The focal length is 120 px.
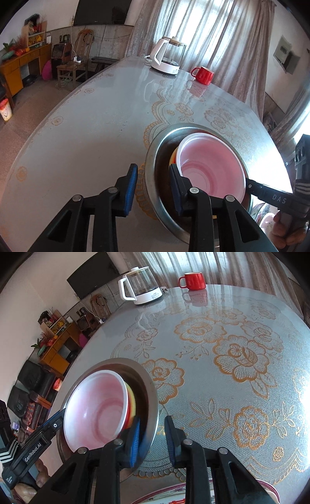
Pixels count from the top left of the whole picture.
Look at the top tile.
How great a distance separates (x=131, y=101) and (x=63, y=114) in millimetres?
153

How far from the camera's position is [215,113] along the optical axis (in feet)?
1.246

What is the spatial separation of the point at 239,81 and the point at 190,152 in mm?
1811

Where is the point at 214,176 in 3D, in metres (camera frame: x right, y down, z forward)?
(0.098, 0.080, 0.167)

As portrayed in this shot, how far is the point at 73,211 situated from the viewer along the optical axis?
0.046m

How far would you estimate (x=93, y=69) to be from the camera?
1.692 m

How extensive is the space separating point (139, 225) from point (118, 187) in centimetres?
7.7

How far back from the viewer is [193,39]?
1283 millimetres

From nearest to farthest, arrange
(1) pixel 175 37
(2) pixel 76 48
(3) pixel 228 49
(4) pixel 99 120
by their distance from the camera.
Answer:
(4) pixel 99 120 < (1) pixel 175 37 < (3) pixel 228 49 < (2) pixel 76 48

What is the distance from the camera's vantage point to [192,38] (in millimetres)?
1279

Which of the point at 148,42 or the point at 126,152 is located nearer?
the point at 126,152

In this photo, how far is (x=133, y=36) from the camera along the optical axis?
1.350 meters

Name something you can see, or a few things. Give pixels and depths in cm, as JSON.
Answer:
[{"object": "steel bowl", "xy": [153, 155], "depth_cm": 12.5}]

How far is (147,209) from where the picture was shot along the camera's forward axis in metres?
0.122

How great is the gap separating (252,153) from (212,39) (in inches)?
65.44

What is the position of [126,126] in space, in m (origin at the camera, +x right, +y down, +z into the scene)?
(-0.050, 0.001, 0.211)

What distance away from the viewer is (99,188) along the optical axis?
0.124 m

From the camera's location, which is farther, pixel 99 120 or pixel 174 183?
pixel 99 120
